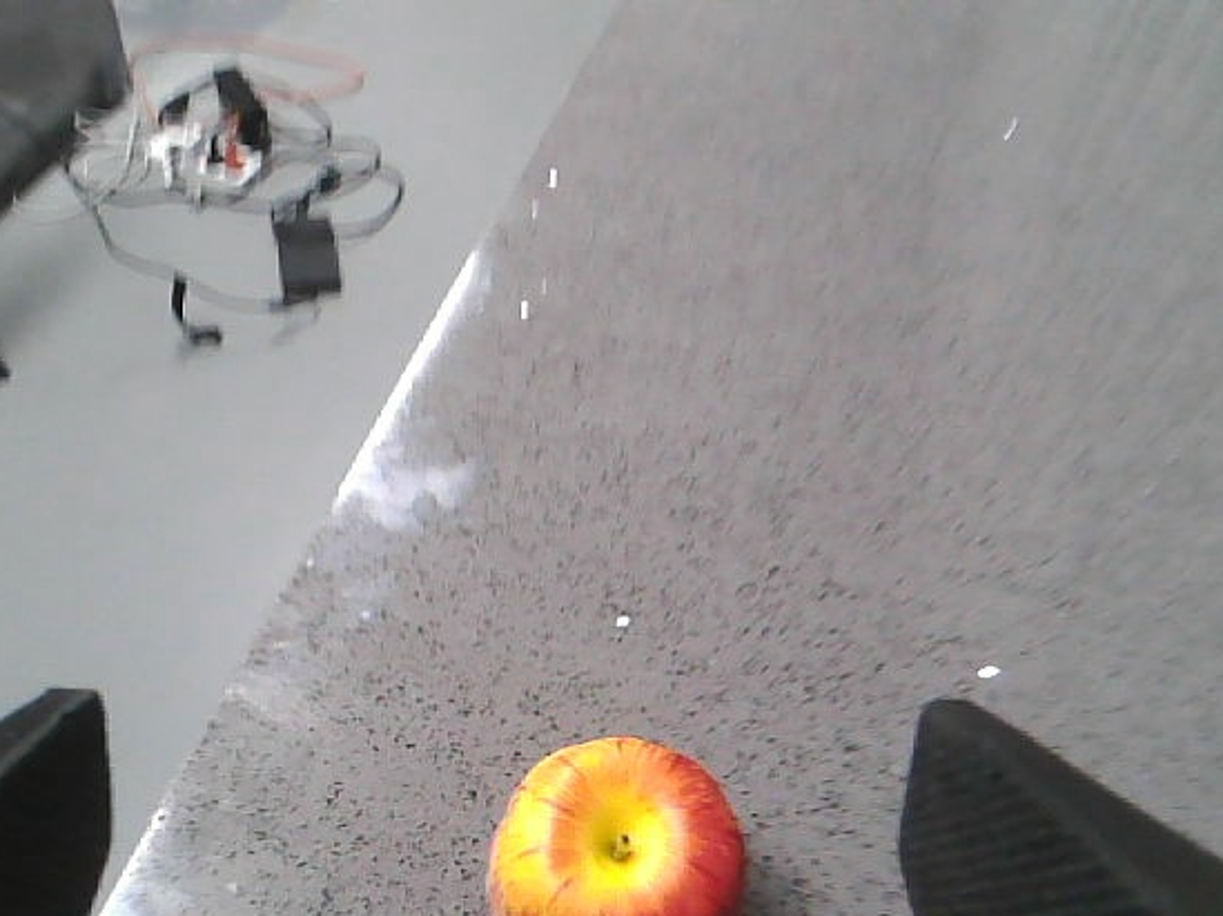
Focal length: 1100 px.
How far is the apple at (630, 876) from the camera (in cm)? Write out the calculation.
True span ≈ 6.9 cm
Endpoints: (488, 876), (742, 876)
Span in the image = 742 − 488 = 254 px
Distance = focal length × true span ÷ span in the image = 1100 × 6.9 ÷ 254 = 29.9 cm
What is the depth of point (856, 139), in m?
0.663
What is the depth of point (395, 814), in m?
0.368
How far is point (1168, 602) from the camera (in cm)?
43.8
